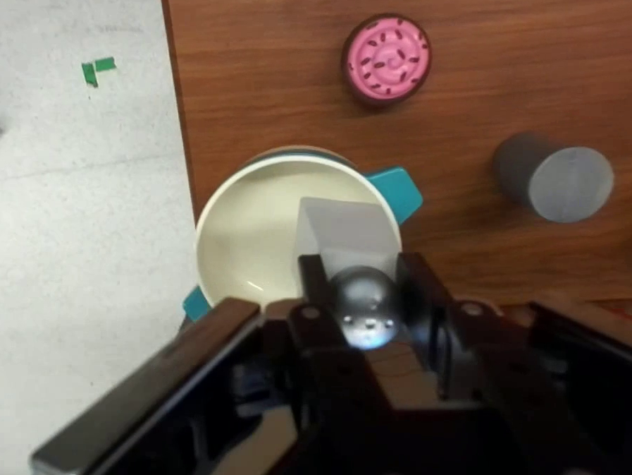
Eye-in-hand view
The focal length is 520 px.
how far between the spot at (54,185) and the spot at (335,314)
Report lengths in inches. Return JSON.

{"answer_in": 46.1}

does the spot at (114,378) exceed 20 inches in distance from the camera
Return JSON.

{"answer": true}

If I'm looking through this camera, how far away is the spot at (335,314)? Report lengths in inches. Return JSON.

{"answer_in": 5.0}

I want to know how far the spot at (473,155) is from the camera. Report lengths in inches. Return JSON.

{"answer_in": 13.7}

